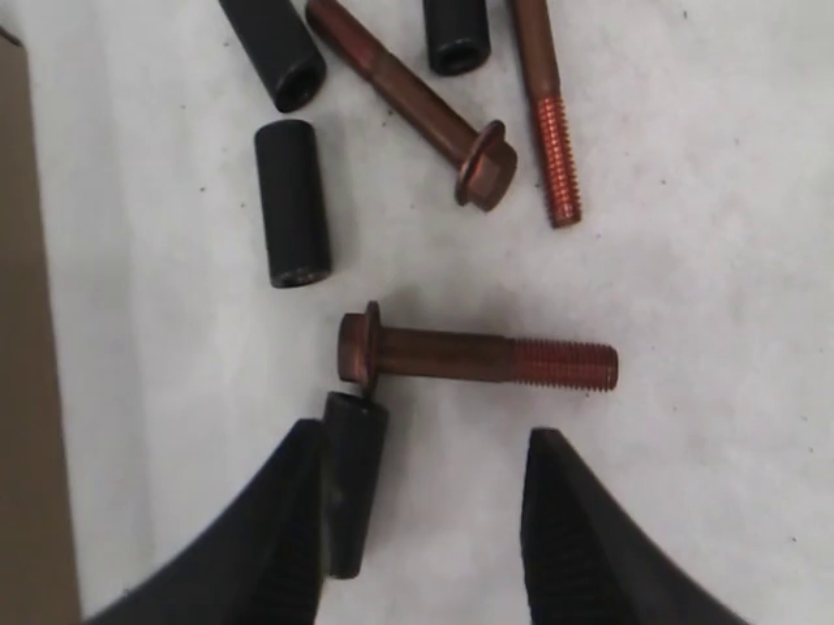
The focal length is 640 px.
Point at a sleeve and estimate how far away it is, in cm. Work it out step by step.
Pixel: (355, 488)
Endpoints: (329, 575), (359, 398)
Apparent span = sqrt((359 - 329)**2 + (575 - 398)**2) = 180 px
Actual span ~ 4.2 cm
Depth = focal length * actual span / apparent span = 640 * 4.2 / 180 = 14.9 cm
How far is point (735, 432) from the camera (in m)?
0.157
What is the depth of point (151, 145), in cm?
19.0
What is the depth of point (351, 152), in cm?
17.6
